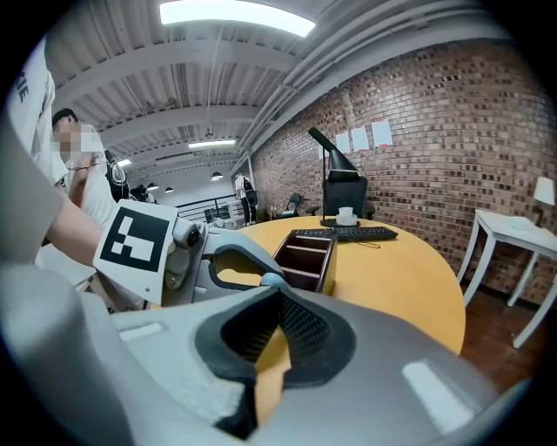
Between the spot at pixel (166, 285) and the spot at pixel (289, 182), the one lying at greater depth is the spot at pixel (289, 182).
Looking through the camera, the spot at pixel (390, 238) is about 0.42 meters away.
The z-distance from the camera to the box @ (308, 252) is 0.24 meters.
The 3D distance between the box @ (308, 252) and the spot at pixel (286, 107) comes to 3.15 meters.
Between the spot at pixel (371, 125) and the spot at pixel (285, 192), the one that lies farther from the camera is the spot at pixel (285, 192).
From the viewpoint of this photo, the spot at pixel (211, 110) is 2.02 meters away.
